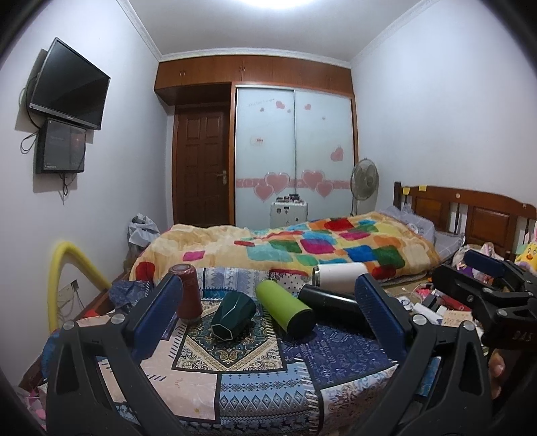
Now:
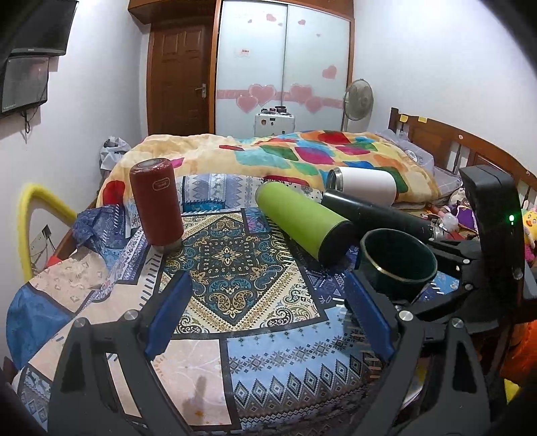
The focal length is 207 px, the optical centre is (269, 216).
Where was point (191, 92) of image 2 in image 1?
[213, 178]
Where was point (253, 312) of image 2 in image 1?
[241, 362]
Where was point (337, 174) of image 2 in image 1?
[316, 272]
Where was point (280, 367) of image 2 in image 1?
[250, 391]
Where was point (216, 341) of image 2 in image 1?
[215, 374]
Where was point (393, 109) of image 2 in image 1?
[396, 183]
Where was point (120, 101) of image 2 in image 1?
[147, 180]
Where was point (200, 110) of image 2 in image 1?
[221, 196]
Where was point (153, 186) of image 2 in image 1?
[184, 283]
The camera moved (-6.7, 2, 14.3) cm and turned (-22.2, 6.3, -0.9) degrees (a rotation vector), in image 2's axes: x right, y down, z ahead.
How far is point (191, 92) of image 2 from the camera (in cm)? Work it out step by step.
Match in image 1: (213, 178)
Lens distortion: too large to triangulate
Depth ≈ 213.5 cm
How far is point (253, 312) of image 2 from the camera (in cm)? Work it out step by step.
Match in image 1: (241, 362)
Lens distortion: too large to triangulate
Depth ≈ 19.3 cm
